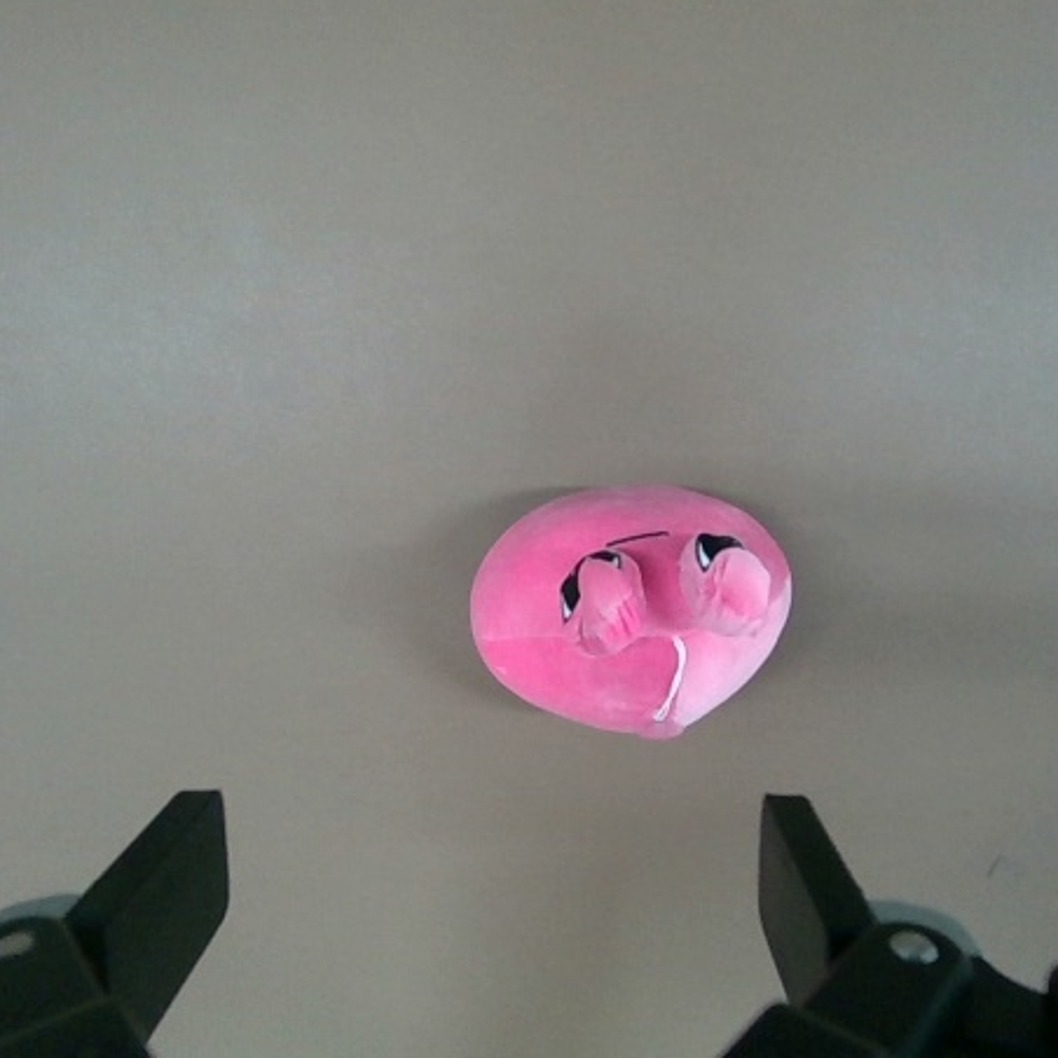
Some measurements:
Input: Find the true width of the pink toy at pixel (x=628, y=607). (Unit: centimeters) Tell me briefly.
Output: Around 17 centimetres, I'd say.
Input: At what distance from the camera does the pink toy at pixel (x=628, y=607) appear in centimeters? Tell me briefly.
Output: The camera is 43 centimetres from the pink toy at pixel (x=628, y=607).
